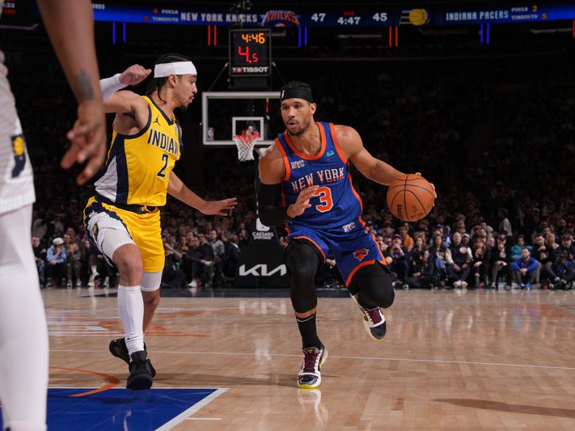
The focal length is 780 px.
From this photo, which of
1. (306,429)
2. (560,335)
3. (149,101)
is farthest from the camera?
(560,335)

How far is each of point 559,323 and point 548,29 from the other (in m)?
18.9

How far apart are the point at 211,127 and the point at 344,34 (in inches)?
469

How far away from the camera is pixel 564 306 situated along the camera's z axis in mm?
11035

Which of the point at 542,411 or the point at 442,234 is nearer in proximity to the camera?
the point at 542,411

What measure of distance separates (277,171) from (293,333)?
2946 millimetres

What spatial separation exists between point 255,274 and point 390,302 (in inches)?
421

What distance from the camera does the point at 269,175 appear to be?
16.5ft

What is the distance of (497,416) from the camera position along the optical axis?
3.67m

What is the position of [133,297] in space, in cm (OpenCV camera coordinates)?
(-92, 49, 468)

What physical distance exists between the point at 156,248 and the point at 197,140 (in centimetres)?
2023

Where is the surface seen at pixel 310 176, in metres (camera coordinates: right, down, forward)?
(0.15, -0.25, 4.99)

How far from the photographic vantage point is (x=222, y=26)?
80.5ft

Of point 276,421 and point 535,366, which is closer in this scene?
point 276,421

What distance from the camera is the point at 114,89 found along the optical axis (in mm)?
4090

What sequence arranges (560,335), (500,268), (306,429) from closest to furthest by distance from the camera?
(306,429) < (560,335) < (500,268)

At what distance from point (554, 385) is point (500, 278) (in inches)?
505

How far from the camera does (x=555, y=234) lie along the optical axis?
16980 millimetres

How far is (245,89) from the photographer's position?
1463 centimetres

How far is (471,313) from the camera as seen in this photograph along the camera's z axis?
32.3ft

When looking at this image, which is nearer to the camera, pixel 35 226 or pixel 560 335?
pixel 560 335

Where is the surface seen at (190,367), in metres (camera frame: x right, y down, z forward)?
(-0.66, 1.04, 5.32)

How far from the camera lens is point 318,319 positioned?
906 cm
